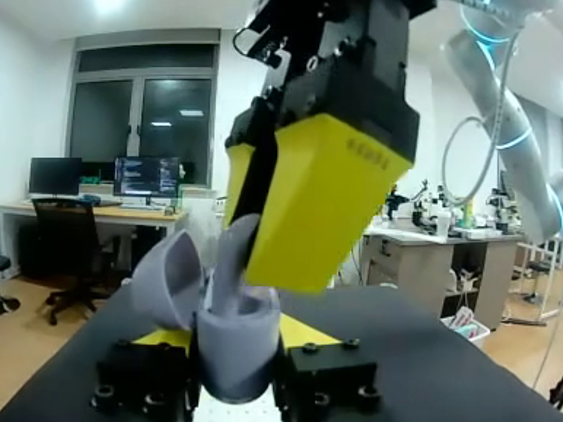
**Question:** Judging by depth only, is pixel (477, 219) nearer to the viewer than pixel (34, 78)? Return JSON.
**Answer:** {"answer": true}

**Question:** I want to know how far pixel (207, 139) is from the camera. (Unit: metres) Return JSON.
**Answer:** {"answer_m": 2.88}

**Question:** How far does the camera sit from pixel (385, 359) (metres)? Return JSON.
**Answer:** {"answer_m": 0.42}

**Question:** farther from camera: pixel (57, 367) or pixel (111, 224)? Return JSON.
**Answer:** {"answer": "pixel (111, 224)"}

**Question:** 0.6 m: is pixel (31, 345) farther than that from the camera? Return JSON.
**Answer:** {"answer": true}

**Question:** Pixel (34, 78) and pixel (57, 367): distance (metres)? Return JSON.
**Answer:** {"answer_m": 3.21}

